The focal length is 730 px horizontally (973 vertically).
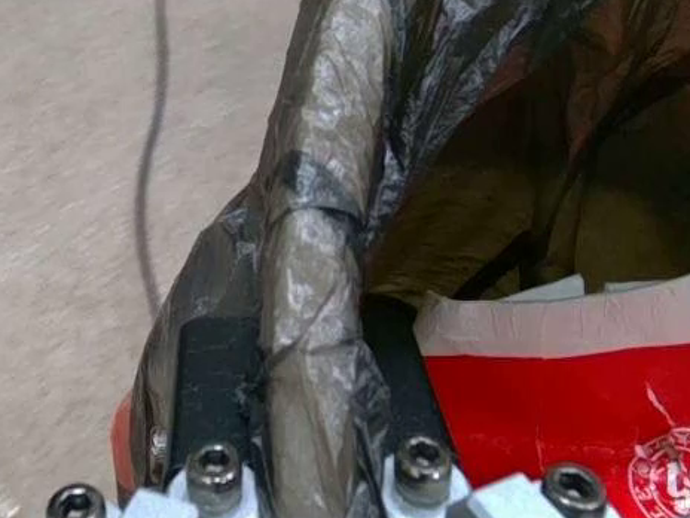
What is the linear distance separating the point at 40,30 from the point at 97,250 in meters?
0.31

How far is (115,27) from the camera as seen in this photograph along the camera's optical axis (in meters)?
0.84

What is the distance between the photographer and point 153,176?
2.296ft

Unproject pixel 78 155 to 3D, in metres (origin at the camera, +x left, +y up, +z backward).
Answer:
(0.274, 0.079, -0.710)

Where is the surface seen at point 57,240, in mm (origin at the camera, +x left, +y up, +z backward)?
(270, 13, -648)

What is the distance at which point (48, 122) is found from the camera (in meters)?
0.74

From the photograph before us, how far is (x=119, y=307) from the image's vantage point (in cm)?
60.9

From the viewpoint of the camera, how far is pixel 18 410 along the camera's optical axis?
54.6 cm

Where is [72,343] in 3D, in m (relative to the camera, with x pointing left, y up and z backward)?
(0.230, -0.054, -0.585)

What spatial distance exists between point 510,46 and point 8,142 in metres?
0.68

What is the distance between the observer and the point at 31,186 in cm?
68.3

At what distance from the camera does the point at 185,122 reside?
747 millimetres

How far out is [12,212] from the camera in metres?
0.66

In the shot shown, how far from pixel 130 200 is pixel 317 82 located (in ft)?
1.95

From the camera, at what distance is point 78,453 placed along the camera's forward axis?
53.2 centimetres
